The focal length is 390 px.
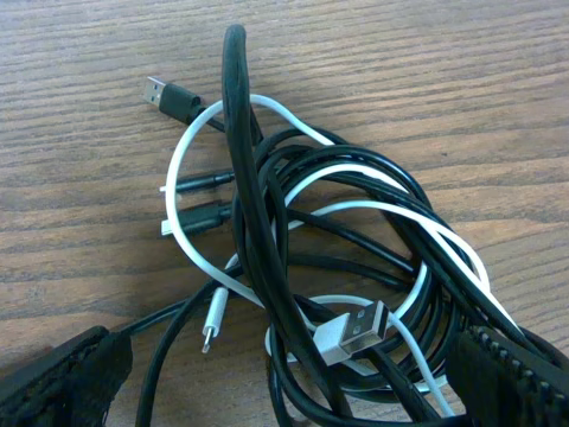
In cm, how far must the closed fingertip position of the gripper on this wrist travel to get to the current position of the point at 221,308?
5.9

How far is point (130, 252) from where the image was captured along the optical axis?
0.561ft

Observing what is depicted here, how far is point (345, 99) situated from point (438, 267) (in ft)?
0.326

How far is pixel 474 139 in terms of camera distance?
198mm

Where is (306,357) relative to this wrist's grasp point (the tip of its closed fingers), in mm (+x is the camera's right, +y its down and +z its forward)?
(5, 7, 15)

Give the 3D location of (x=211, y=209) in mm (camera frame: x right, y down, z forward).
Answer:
(-32, -2, 172)

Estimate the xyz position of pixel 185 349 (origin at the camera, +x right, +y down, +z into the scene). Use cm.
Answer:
(-4.0, 5.5, 15.8)

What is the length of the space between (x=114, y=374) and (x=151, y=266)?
92mm

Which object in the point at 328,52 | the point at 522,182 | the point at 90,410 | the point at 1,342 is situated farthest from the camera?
the point at 328,52

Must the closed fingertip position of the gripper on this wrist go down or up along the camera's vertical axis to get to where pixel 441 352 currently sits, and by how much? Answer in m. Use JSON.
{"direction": "down", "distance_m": 0.023}

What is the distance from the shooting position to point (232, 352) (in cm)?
15.8

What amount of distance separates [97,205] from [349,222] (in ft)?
0.381

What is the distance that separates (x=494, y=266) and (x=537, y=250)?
0.024 m

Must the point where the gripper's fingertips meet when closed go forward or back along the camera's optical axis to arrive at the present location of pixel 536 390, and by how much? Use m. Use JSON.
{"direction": "back", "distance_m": 0.032}

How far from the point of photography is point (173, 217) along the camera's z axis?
0.530ft

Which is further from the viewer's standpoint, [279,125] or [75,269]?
[279,125]

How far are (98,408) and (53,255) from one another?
0.116 meters

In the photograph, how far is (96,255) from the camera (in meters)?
0.170

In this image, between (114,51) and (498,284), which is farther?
(114,51)

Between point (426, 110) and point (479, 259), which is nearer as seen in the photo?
point (479, 259)

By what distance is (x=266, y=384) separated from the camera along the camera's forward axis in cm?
15.4

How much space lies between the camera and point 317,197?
0.183m

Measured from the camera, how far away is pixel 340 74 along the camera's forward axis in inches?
8.25

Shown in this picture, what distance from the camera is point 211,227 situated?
172 millimetres

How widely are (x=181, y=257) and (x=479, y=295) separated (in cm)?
12.5

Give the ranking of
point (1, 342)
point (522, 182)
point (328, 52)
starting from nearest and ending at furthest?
point (1, 342), point (522, 182), point (328, 52)

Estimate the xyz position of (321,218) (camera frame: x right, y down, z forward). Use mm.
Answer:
(17, 2, 173)
